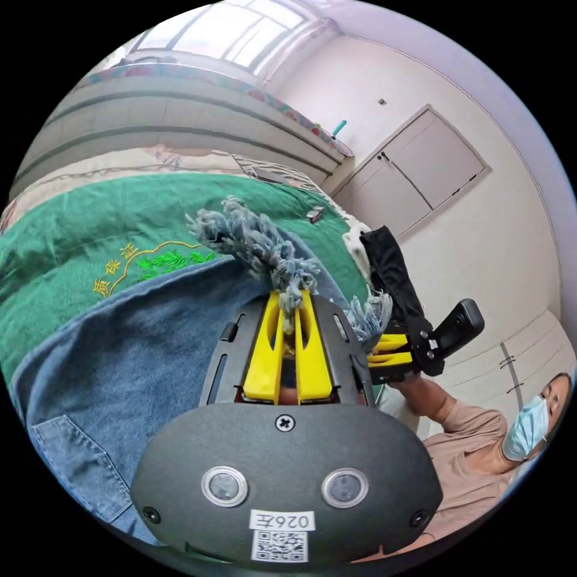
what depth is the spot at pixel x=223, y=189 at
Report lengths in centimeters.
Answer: That's 37.8 centimeters.
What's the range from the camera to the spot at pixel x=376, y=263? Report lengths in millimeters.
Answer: The depth is 621 millimeters.
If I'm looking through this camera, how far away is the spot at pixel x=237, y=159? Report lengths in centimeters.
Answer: Its depth is about 53.4 centimeters.
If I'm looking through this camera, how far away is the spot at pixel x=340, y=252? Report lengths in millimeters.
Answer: Roughly 605 millimeters from the viewpoint.
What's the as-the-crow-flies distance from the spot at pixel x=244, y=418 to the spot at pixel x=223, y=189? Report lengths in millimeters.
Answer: The distance is about 488 millimeters.
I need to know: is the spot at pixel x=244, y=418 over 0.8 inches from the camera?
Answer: yes
